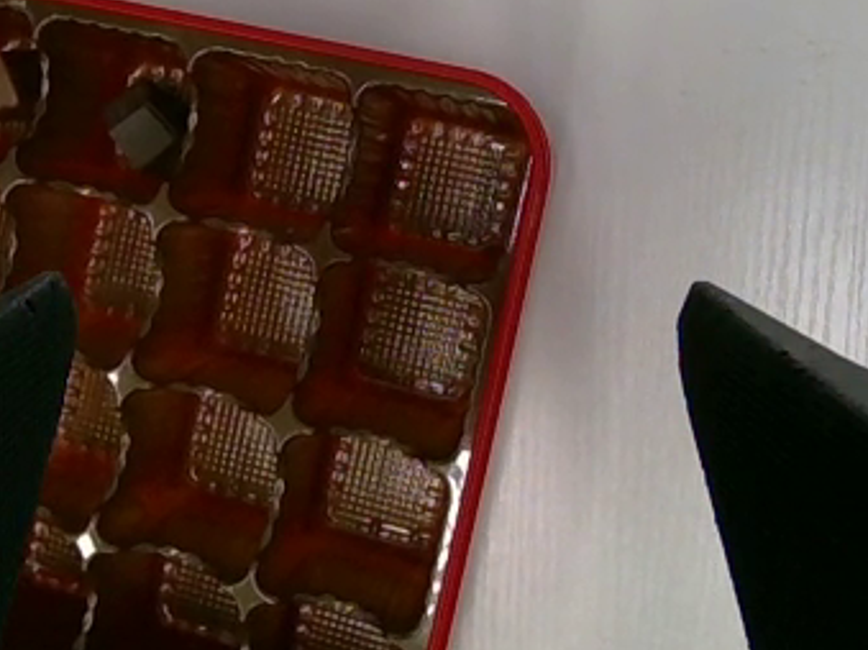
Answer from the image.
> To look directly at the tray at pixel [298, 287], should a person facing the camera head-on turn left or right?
right
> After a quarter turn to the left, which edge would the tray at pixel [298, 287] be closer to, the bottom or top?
bottom
